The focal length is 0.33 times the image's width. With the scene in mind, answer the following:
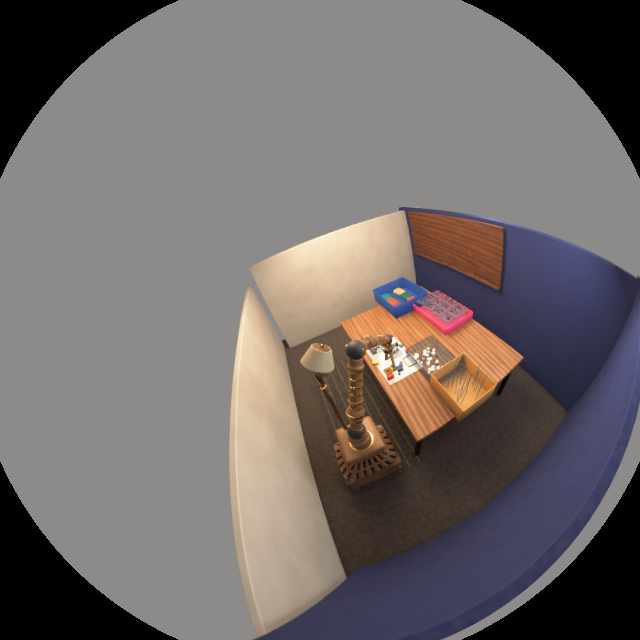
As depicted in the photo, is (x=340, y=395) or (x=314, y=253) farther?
(x=314, y=253)

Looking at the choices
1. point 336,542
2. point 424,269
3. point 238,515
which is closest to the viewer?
point 238,515

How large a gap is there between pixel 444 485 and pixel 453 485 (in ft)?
0.33

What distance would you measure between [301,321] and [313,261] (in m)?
1.15

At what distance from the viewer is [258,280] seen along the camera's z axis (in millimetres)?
3378

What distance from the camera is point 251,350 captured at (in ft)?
7.13

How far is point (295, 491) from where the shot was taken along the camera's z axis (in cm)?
136.2

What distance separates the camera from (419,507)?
4.359ft

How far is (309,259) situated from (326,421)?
252.4cm

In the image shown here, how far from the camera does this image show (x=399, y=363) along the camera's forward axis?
2.08 m

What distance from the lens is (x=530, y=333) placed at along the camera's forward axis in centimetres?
169.4

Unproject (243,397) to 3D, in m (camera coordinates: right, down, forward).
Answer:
(-0.587, 0.594, 1.471)

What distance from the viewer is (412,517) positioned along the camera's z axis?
1.27m

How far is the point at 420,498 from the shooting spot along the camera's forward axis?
1.41 meters

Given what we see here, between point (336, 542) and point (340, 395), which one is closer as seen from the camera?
point (336, 542)

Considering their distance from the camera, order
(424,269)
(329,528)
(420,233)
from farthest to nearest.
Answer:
1. (424,269)
2. (420,233)
3. (329,528)

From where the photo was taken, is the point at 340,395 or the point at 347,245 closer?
the point at 340,395

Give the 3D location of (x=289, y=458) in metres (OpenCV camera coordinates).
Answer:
(-0.287, 1.303, 1.674)

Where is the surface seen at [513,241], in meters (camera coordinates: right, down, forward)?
(2.182, -0.885, 1.544)

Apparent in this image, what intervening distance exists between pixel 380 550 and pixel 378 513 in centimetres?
43.6

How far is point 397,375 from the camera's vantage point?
1991 millimetres

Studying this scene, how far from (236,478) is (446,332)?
240.5cm

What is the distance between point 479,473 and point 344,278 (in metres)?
3.59
